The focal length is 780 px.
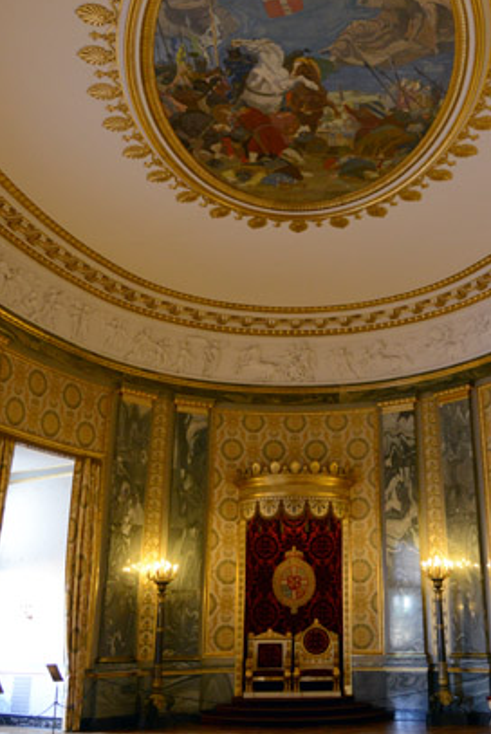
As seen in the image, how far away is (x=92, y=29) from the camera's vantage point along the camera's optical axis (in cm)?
876

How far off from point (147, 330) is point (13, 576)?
5.44 m

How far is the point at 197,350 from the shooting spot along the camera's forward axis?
15.7m

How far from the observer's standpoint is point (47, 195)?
11.5 m

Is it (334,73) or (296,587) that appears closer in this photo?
(334,73)

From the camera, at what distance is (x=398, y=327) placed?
15338 mm

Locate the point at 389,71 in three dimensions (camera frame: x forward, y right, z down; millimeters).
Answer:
(9617, 1819, -3760)

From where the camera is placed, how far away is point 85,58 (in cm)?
914

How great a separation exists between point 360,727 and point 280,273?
767 centimetres

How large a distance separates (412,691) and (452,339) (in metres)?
6.28

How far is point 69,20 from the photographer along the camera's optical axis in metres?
8.60

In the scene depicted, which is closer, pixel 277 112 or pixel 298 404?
pixel 277 112

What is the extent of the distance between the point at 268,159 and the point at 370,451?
656cm

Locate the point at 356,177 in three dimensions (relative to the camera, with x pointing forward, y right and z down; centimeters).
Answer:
(1154, 168, -286)

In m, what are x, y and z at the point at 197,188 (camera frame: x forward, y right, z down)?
(11.64, -0.72, -2.69)

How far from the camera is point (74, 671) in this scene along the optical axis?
1290 cm

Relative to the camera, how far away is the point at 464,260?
13.2m

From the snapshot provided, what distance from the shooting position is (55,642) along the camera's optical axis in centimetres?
1470

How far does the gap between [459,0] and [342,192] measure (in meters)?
3.88

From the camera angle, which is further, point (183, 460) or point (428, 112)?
point (183, 460)

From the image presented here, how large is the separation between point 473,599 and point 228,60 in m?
9.56

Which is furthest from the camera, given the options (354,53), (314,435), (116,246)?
(314,435)

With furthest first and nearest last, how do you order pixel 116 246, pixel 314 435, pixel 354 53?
pixel 314 435 > pixel 116 246 > pixel 354 53
